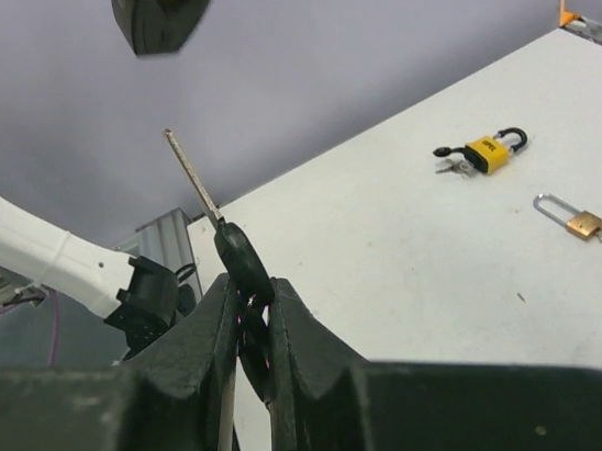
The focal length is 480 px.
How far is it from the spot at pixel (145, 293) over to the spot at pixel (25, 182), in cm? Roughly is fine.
34

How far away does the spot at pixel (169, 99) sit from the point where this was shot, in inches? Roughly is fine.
28

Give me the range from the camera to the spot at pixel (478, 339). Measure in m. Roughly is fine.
0.51

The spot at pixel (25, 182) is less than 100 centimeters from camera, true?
yep

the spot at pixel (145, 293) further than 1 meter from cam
nope

